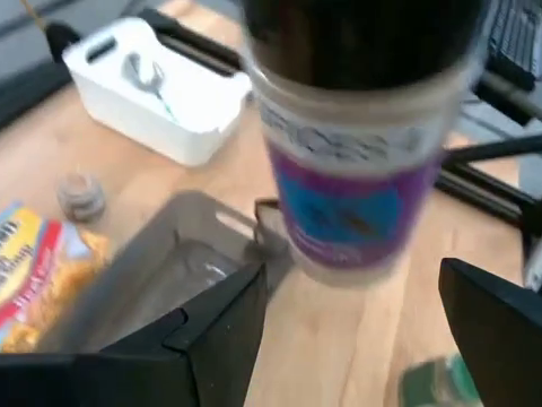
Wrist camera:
If the camera faces along -z, as in OpenGL, which would have the larger z coordinate, the small grey-capped jar @ (x=81, y=195) or the spice jar @ (x=356, y=193)? the spice jar
Suppose the small grey-capped jar @ (x=81, y=195) and the spice jar @ (x=356, y=193) swapped positions. From the camera's view, which side of the spice jar @ (x=356, y=193) would the small grey-capped jar @ (x=81, y=195) sit on, left or right? right
Relative to the gripper in the camera image, which side does the small grey-capped jar @ (x=81, y=195) occupy, right or left? left
